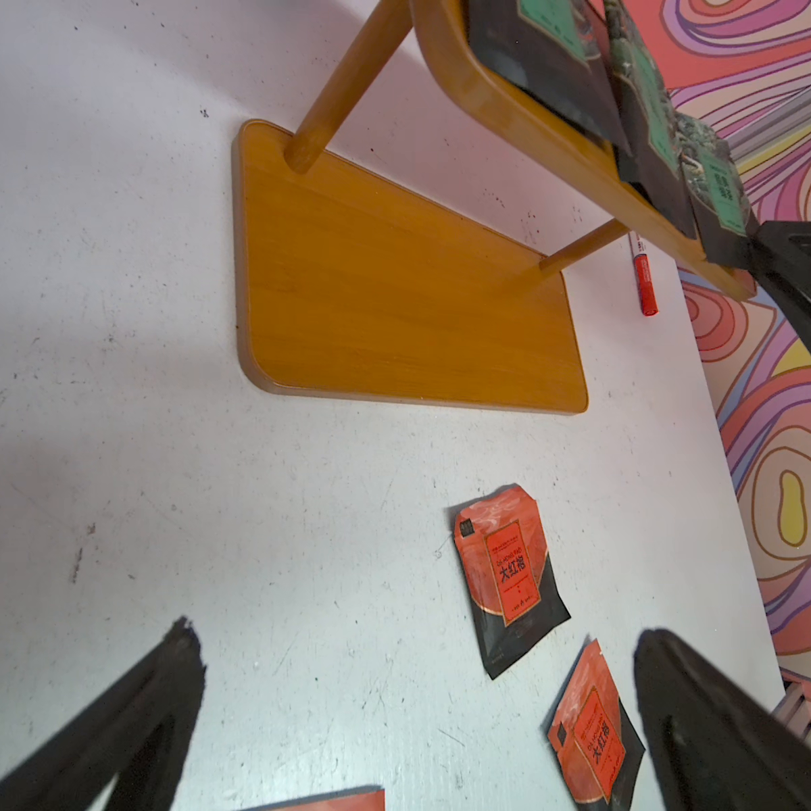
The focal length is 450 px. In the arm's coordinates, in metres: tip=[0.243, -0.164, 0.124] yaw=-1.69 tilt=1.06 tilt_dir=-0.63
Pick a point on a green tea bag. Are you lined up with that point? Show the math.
Green tea bag: pixel (652, 161)
Spot straight below the gripper: (227, 632)
Offset right in the image ≈ 0.087 m
Offset up in the image ≈ 0.162 m
Image right, in the arm's axes = (cos(yaw), sin(yaw)) = (cos(-1.69), sin(-1.69)) = (-0.119, -0.993)
Image up, in the arm's axes = (-sin(yaw), cos(yaw)) = (0.993, -0.119)
Move = offset right × image right + offset up × image up = 0.087 × (-0.119, -0.993) + 0.162 × (0.993, -0.119) = (0.151, -0.106) m
New position = tip + move = (0.243, -0.164) + (0.151, -0.106) = (0.394, -0.270) m
Distance to move = √(0.151² + (-0.106)²) = 0.184 m
Lined up (within 0.02 m)? 0.184 ≥ 0.02, so no
